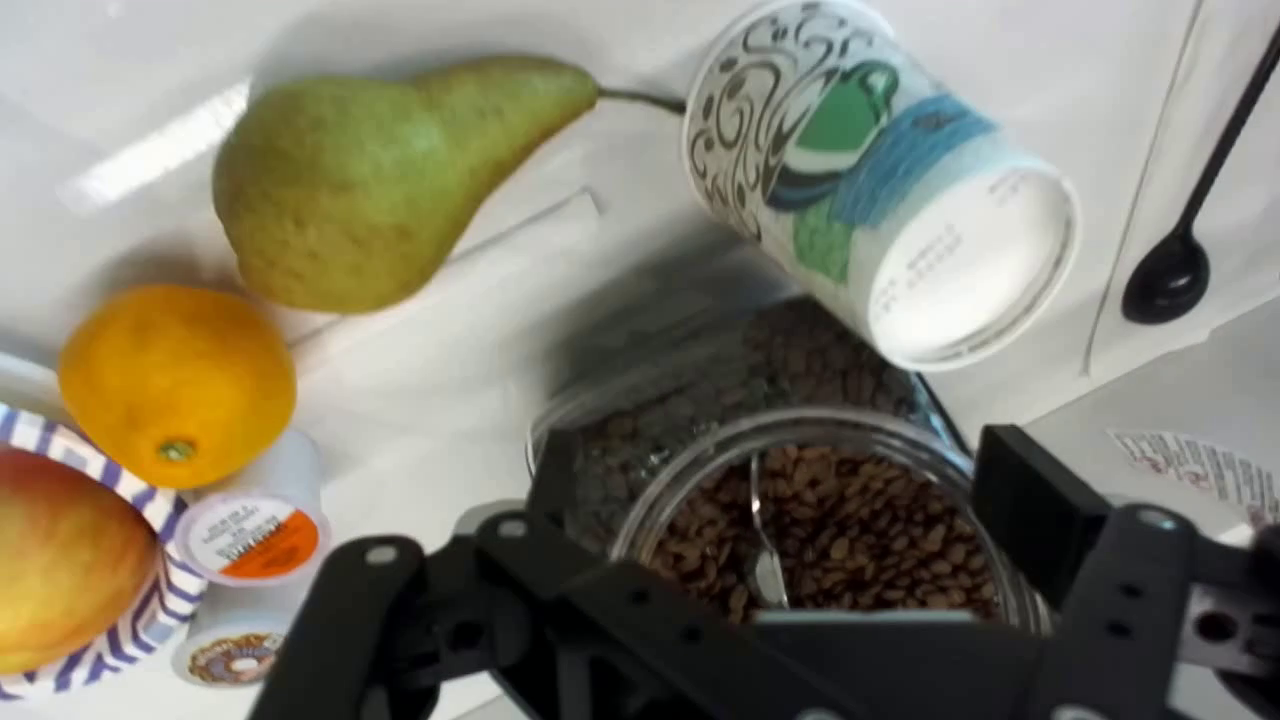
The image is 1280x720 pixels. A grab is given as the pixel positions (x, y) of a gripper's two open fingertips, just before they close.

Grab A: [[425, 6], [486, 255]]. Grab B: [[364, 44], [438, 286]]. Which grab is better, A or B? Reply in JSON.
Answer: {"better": "B", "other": "slips"}

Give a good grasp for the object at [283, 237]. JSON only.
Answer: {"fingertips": [[369, 25], [415, 310]]}

